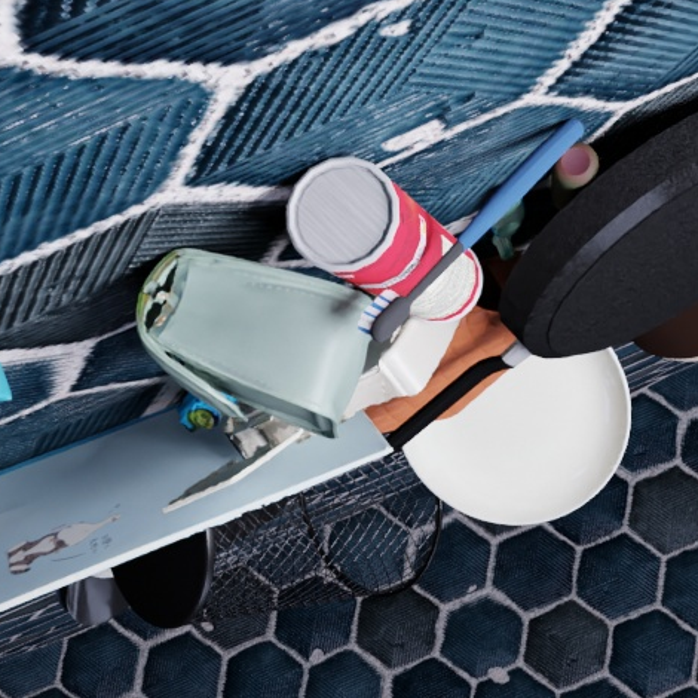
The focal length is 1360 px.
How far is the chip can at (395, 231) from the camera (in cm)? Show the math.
Edge pixels: (299, 179), (464, 317)
True span across the view ≈ 10.8 cm
Apparent span = √((464 - 299)² + (317 - 179)²) = 215 px
Distance = focal length · true span / apparent span = 1360 · 10.8 / 215 = 68.3 cm
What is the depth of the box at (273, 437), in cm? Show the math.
Edge pixels: (167, 505), (450, 344)
True span across the view ≈ 19.1 cm
Apparent span = √((450 - 167)² + (505 - 344)²) = 326 px
Distance = focal length · true span / apparent span = 1360 · 19.1 / 326 = 79.7 cm
